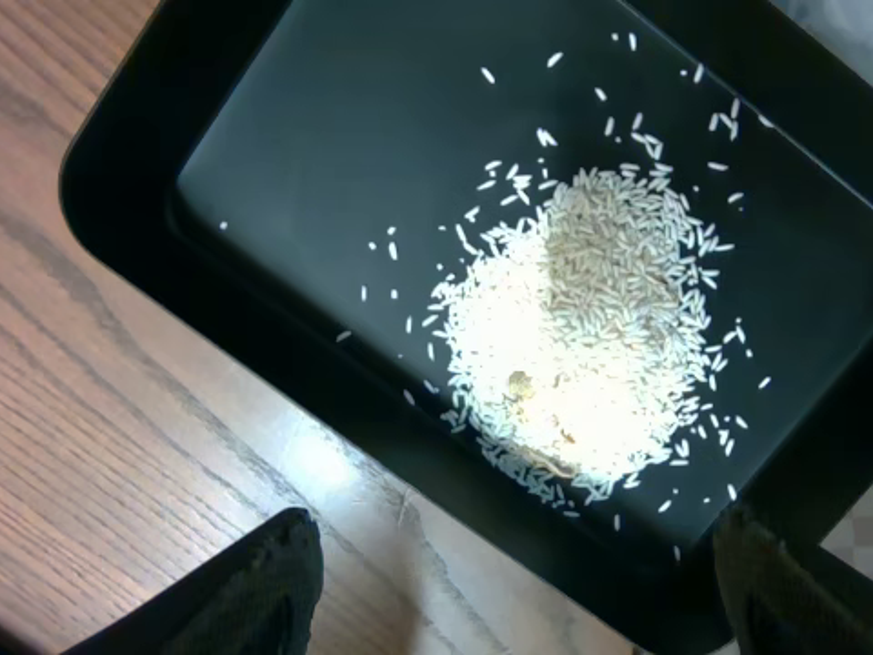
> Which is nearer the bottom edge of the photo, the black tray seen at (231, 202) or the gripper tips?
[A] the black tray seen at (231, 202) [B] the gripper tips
B
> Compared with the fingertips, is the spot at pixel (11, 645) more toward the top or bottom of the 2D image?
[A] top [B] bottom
B
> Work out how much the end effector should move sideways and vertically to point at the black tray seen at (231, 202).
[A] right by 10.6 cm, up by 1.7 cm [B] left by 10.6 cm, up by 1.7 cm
B
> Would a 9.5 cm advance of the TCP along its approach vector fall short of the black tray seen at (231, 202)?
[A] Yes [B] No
A
